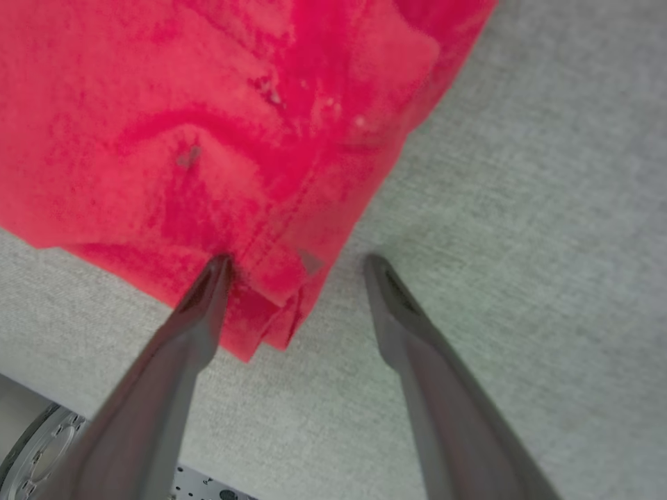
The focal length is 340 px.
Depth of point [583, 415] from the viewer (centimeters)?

Approximately 11.2 cm.

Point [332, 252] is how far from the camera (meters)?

0.092 m or so.

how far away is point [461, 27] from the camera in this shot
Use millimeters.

I'd say 70 mm.

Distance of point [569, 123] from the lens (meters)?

Roughly 0.080 m from the viewpoint.

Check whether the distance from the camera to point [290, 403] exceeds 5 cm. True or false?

True

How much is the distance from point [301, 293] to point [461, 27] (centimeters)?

approx 7.3 cm

